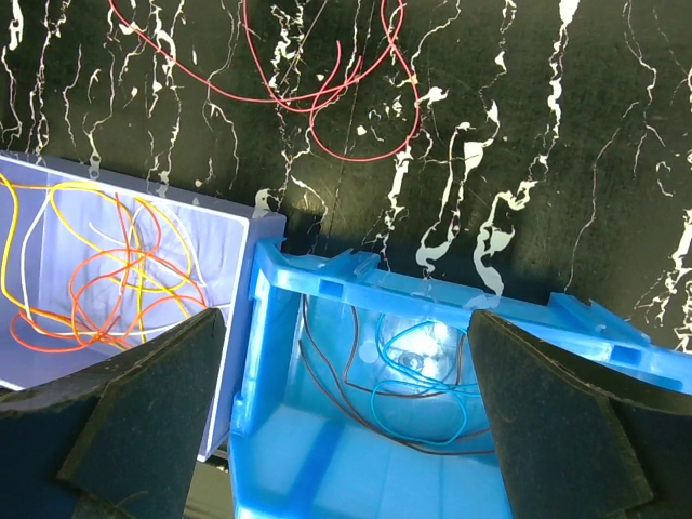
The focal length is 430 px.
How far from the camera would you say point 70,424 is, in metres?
About 0.068 meters.
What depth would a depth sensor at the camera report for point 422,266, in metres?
About 0.308 meters.
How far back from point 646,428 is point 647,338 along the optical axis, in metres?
About 0.125 meters.
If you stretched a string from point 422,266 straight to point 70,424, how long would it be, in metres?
About 0.260 meters.
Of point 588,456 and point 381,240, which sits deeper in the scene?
Point 381,240.
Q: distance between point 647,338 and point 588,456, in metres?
About 0.142 meters.
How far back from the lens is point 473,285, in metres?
About 0.302 meters.
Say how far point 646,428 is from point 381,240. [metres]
About 0.255 meters.
